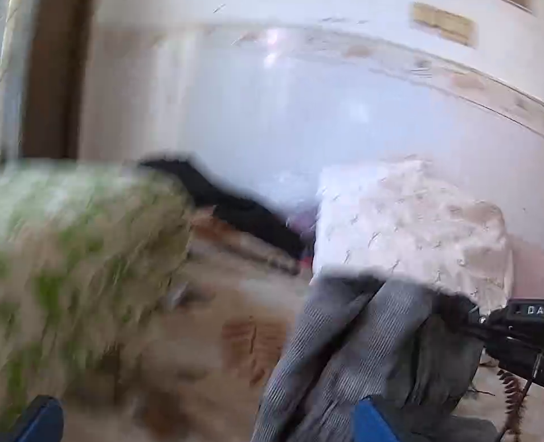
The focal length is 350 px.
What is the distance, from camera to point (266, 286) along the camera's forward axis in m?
0.55

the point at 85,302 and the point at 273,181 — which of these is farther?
the point at 273,181

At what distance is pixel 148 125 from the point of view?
40.43 inches

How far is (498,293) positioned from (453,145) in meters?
0.44

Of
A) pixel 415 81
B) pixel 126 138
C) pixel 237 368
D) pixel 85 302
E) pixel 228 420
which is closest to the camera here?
pixel 85 302

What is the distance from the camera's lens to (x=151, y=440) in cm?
22.2

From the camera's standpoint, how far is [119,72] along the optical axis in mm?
1021

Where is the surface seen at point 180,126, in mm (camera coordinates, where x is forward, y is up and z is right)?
(1000, 289, -260)

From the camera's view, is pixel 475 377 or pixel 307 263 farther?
pixel 307 263

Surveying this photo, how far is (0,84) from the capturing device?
679 millimetres

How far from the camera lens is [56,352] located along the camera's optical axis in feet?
0.64

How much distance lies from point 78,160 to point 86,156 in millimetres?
34

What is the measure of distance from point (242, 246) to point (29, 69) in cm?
80.5

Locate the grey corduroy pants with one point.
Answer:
[327, 387]

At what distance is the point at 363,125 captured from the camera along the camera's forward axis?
87.2 centimetres

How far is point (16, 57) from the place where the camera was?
705mm

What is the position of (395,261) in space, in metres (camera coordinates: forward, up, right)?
(0.525, -0.056, 0.195)

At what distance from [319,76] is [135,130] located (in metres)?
0.58
